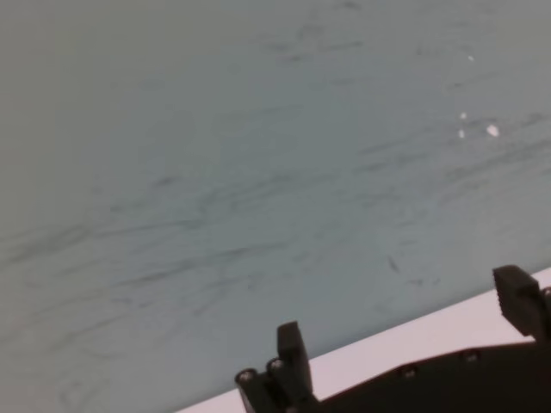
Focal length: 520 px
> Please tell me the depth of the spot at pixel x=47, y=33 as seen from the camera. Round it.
32 cm
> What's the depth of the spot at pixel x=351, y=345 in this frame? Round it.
40 cm
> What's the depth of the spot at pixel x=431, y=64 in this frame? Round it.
38 cm
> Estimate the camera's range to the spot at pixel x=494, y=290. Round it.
42 cm
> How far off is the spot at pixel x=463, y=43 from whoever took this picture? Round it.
39 cm
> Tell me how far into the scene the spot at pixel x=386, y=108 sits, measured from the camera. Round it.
38 cm
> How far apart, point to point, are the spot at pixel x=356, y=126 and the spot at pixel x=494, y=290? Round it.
18 cm
